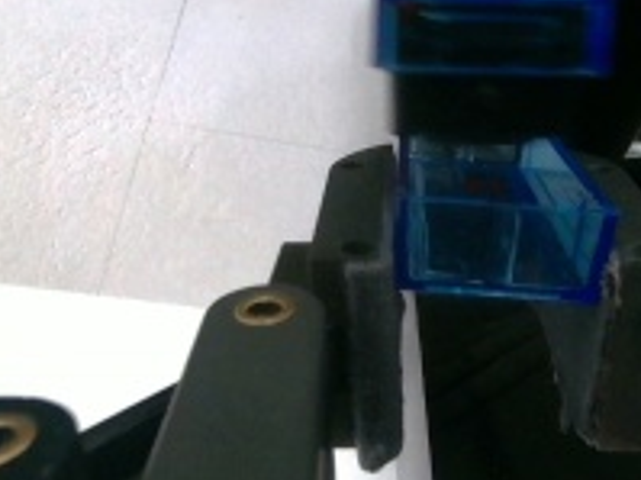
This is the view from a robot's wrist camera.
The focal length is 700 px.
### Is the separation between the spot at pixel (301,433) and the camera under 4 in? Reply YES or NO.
YES

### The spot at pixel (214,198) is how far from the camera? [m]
around 0.280 m

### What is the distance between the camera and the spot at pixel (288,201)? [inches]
around 11.2 in

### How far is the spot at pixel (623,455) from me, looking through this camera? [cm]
around 21.7 cm

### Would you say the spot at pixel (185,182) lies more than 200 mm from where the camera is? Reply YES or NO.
YES

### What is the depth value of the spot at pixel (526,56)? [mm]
around 66 mm

